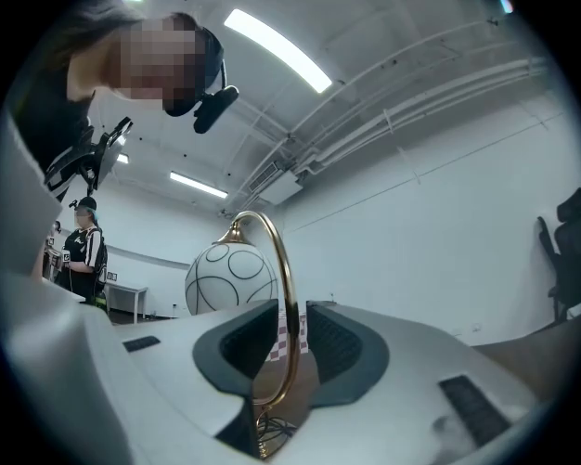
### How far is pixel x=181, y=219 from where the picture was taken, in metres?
I'd say 3.152 metres.

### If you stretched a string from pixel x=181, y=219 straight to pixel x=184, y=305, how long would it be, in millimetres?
My estimate is 2211 millimetres.

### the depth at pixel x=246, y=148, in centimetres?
The depth is 238.2 centimetres.

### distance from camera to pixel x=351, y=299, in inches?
The depth is 64.7 inches.

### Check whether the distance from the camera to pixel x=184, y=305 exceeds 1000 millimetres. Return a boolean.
true

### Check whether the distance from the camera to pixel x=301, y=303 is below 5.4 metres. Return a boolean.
true

